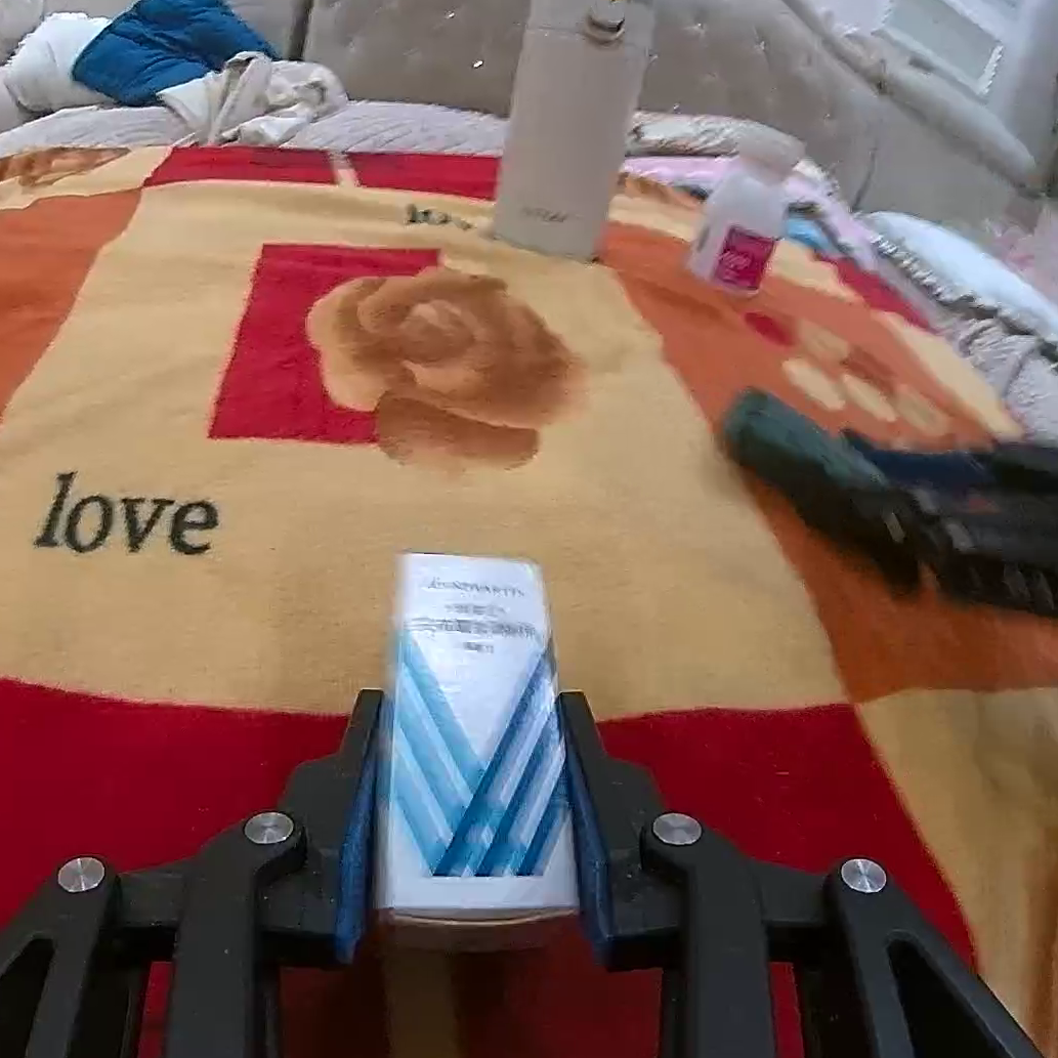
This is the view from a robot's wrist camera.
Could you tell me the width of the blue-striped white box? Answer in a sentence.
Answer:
The estimated width of the blue-striped white box is 2.9 cm.
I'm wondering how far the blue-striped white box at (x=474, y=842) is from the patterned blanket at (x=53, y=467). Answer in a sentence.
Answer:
Measured in 3D, the distance from the patterned blanket at (x=53, y=467) to the blue-striped white box at (x=474, y=842) is 16.1 cm.
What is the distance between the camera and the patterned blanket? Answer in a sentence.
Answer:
The scene depth at the patterned blanket is 15.9 cm.
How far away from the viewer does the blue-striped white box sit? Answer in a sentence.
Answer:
Looking through the camera, the blue-striped white box is about 8.6 cm away.
